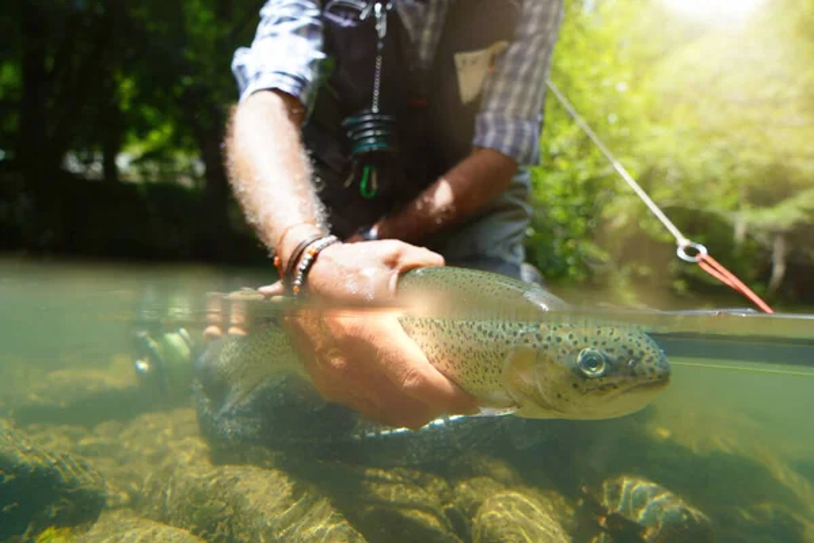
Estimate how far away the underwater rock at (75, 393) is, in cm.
48.8
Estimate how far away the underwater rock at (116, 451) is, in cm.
42.7
